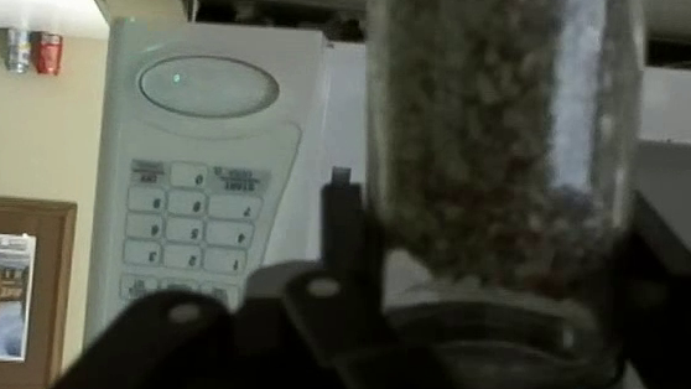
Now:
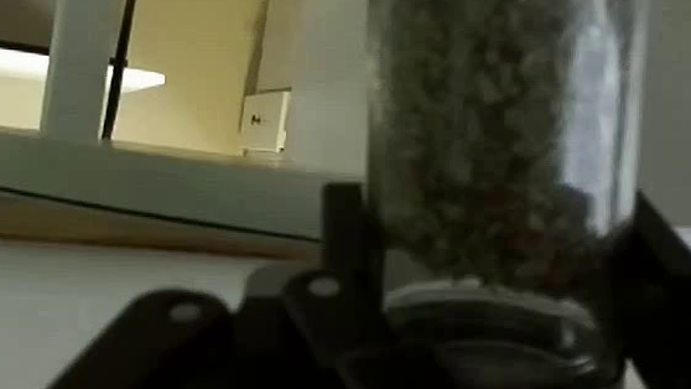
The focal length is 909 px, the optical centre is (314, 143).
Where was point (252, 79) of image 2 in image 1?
hidden
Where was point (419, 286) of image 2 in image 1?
moved
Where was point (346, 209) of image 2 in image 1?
on the gripper
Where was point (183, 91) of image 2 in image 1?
hidden
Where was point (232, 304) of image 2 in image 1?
on the gripper
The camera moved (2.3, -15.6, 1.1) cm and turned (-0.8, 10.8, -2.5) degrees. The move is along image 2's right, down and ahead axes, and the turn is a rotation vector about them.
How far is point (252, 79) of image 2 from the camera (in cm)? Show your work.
In image 1: hidden, so can't triangulate
Depth by eye ~ 267.6 cm
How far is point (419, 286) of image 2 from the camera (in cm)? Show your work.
In image 1: it moved, so can't triangulate
Depth by eye ~ 14.2 cm
